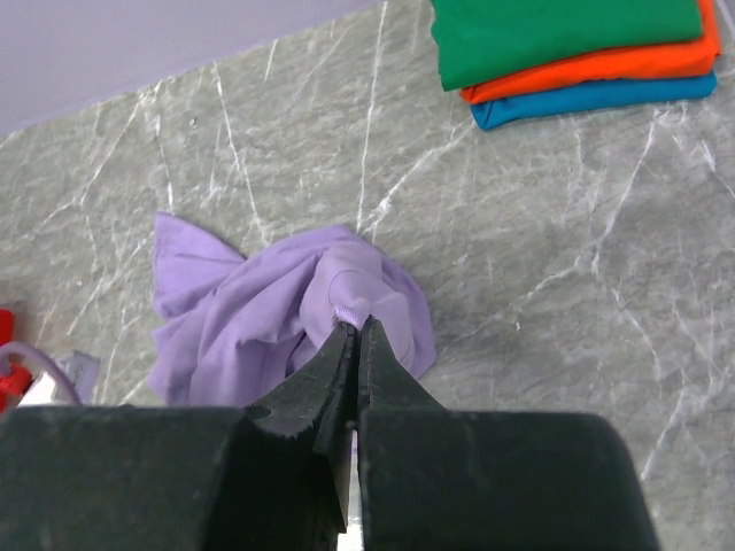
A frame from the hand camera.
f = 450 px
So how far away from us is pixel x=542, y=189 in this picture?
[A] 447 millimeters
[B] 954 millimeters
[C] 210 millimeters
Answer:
[A]
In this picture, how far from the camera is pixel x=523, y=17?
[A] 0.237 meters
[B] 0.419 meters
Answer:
[B]
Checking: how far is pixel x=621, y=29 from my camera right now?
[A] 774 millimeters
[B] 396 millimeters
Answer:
[B]
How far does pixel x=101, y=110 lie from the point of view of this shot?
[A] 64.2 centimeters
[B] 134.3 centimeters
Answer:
[A]
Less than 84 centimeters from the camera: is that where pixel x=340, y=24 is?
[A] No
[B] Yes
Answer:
[B]
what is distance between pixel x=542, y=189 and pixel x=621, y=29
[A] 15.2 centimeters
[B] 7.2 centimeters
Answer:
[A]
